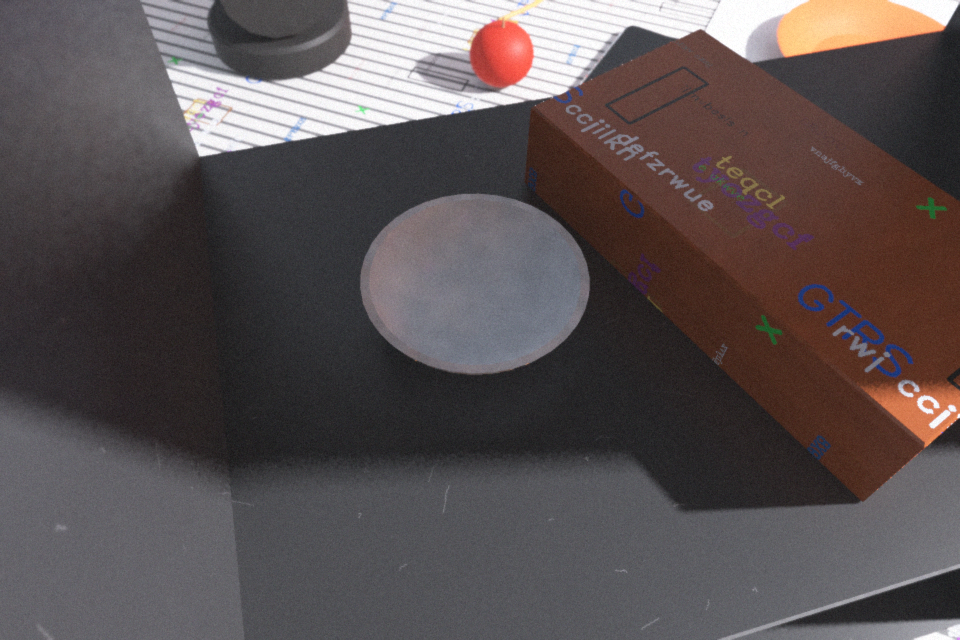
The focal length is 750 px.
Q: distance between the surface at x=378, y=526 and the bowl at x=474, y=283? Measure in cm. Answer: 9.3
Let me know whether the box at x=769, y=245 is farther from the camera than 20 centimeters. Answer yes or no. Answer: Yes.
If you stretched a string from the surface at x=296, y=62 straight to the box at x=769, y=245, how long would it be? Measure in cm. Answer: 59.1
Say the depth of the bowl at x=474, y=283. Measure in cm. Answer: 27.0
